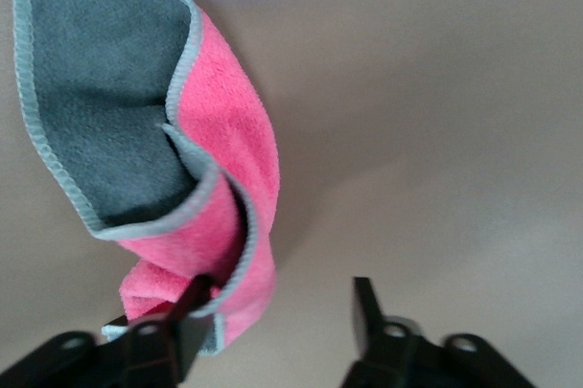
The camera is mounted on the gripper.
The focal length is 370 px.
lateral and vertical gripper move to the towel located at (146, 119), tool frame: 6.3 cm left / 7.7 cm up.
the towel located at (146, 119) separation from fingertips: 10.1 cm.
